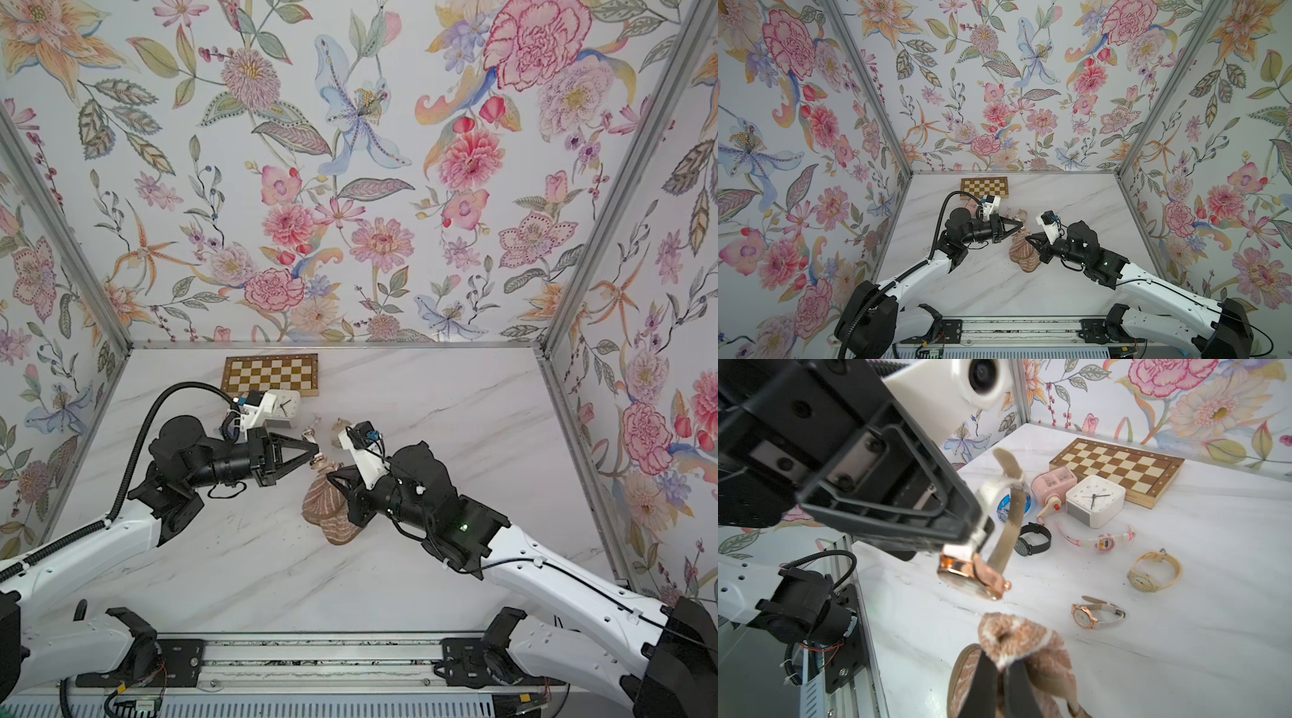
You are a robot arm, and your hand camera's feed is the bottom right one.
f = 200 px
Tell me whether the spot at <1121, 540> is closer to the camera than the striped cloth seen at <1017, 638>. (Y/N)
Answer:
N
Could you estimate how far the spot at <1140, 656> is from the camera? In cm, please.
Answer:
25.3 cm
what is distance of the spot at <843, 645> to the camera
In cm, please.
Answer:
37.0 cm
